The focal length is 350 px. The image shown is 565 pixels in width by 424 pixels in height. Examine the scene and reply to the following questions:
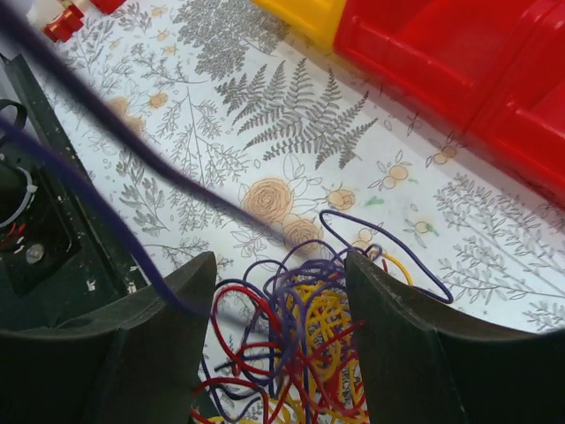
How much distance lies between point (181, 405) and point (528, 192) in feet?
0.744

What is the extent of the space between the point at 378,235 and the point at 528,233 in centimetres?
8.8

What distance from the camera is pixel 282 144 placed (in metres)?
0.282

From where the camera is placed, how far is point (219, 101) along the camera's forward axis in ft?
1.056

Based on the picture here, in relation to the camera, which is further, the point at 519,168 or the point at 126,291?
the point at 126,291

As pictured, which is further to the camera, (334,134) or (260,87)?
(260,87)

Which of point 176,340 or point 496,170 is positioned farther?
point 496,170

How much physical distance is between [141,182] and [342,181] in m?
0.181

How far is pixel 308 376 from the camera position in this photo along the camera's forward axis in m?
0.208

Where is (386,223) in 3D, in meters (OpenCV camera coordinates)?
(0.070, 0.005, 0.234)

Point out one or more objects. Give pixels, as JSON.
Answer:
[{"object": "cables", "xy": [309, 344]}]

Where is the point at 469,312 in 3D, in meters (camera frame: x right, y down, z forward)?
(0.109, 0.056, 0.200)

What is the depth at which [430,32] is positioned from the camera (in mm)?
276

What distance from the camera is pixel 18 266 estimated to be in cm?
31.9

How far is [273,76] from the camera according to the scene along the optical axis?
0.313 m

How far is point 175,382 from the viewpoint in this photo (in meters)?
0.093

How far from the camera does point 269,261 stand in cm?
24.9

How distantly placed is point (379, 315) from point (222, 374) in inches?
6.65
